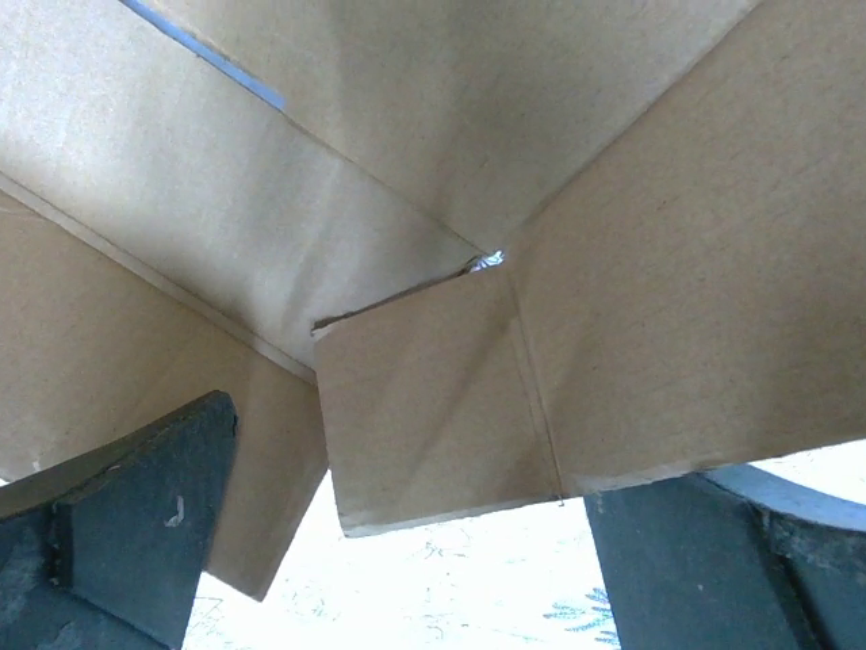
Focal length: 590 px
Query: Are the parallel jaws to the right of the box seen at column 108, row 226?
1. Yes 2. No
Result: 1
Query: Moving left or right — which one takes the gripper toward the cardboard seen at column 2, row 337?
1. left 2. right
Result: 1
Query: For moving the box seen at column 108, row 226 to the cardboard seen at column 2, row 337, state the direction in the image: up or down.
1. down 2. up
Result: 1
